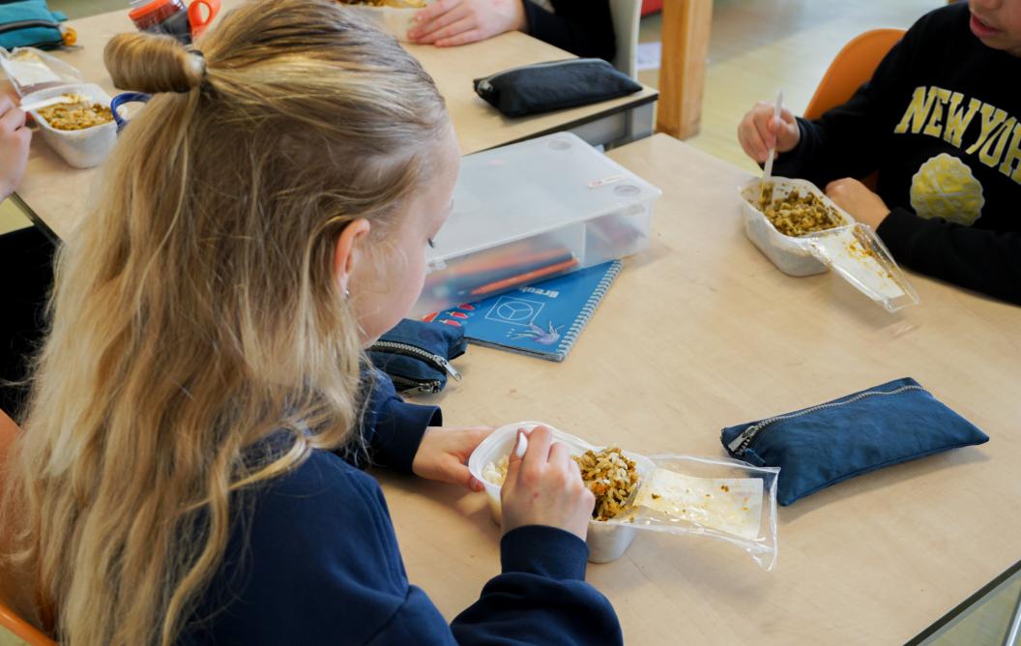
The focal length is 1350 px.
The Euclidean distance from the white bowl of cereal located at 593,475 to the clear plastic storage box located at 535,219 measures 372 mm.
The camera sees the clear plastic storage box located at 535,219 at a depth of 1353 mm.
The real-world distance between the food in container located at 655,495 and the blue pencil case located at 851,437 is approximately 170 mm.
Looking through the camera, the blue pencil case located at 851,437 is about 1086 mm away.
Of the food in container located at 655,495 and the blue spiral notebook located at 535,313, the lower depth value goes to the food in container.
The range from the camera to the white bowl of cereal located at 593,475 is 1058 mm.
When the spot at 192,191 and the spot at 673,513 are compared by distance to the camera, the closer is the spot at 192,191.
